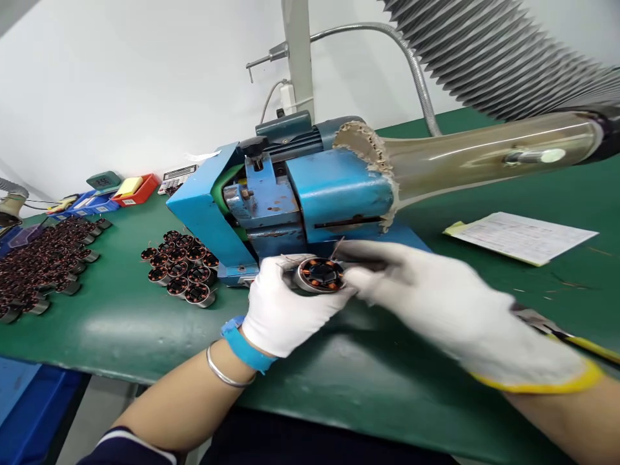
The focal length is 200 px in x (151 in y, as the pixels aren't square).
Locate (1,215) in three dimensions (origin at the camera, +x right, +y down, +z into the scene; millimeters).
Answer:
(-1213, -96, 391)

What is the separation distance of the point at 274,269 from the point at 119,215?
30.72 inches

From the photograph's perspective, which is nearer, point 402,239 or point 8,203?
point 402,239

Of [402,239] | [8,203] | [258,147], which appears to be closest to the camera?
[258,147]

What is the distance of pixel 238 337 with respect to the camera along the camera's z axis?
0.684ft

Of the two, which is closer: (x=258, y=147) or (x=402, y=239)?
(x=258, y=147)

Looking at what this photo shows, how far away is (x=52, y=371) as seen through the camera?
247mm

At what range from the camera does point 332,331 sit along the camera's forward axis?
0.383 meters

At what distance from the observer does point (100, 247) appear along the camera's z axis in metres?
0.451

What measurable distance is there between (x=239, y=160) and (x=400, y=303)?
11.63 inches

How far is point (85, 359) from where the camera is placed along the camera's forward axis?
0.745ft

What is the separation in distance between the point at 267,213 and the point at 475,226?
0.330 metres

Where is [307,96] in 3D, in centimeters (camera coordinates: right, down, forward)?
(-0.7, -43.8, 54.7)

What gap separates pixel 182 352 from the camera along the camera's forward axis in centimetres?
26.3

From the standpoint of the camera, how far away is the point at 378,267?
27.7cm

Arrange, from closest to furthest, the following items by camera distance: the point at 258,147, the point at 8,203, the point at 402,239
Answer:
1. the point at 258,147
2. the point at 402,239
3. the point at 8,203

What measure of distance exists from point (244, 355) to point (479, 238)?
1.238 ft

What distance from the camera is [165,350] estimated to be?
25.9 centimetres

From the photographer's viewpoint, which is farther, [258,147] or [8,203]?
[8,203]

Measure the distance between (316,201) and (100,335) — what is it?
0.480 m

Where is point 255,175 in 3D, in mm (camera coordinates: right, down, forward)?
(-69, -107, 286)

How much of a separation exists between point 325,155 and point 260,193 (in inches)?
4.07

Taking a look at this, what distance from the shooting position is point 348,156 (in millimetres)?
277
